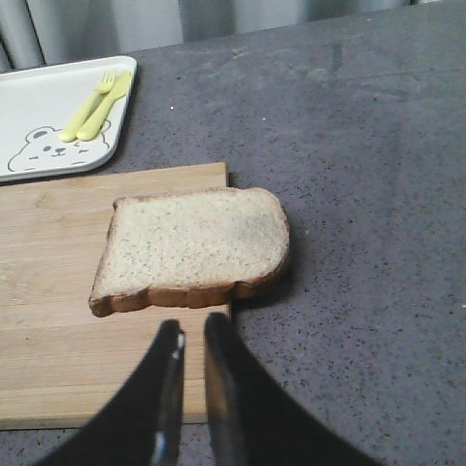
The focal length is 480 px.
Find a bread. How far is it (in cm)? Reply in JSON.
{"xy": [202, 248], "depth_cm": 34.0}
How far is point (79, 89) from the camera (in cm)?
64.4
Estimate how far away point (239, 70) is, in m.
0.614
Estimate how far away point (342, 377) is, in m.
0.286
